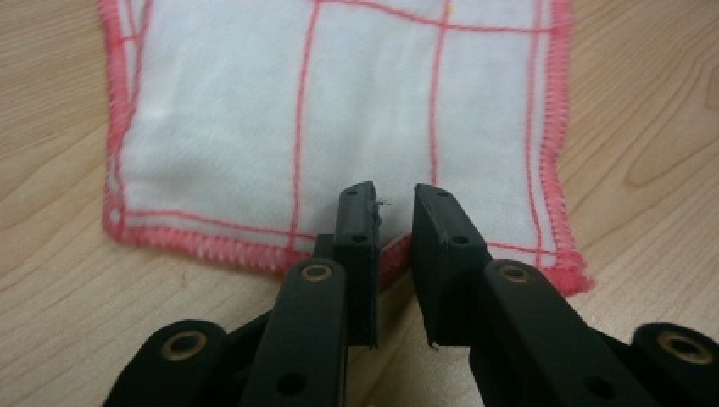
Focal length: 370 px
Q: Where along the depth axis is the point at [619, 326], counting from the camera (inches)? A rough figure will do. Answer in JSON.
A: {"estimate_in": 4}
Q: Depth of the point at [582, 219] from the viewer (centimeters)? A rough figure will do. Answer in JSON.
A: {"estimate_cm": 12}
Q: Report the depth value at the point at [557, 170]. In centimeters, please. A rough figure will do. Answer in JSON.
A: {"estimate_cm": 13}
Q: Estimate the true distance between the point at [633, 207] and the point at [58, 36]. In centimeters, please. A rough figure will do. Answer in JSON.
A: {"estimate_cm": 23}
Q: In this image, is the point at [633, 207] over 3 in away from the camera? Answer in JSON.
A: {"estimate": true}
